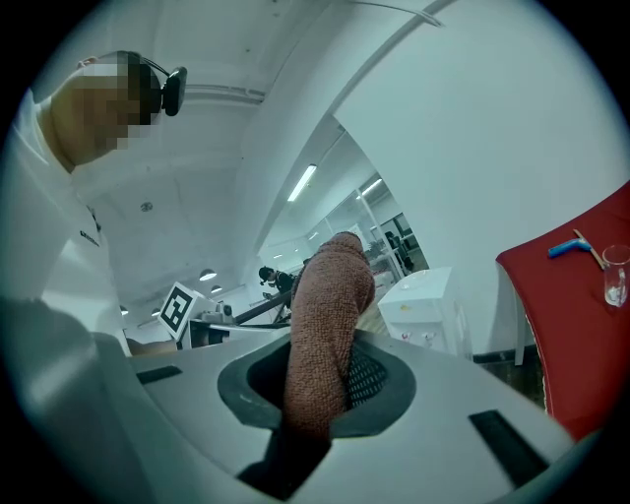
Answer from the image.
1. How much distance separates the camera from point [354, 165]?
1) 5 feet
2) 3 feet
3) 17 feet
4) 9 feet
4
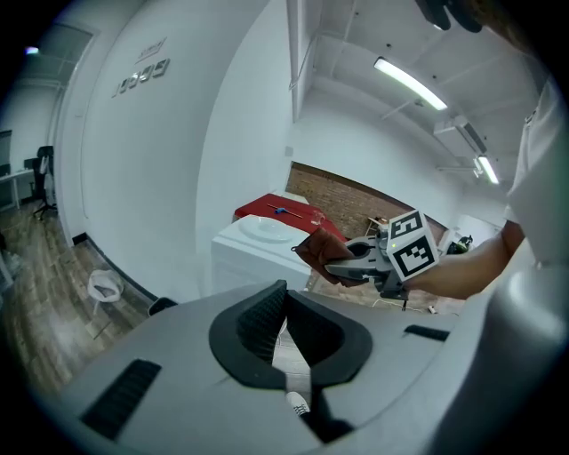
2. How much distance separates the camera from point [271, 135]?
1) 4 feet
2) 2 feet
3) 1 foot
1
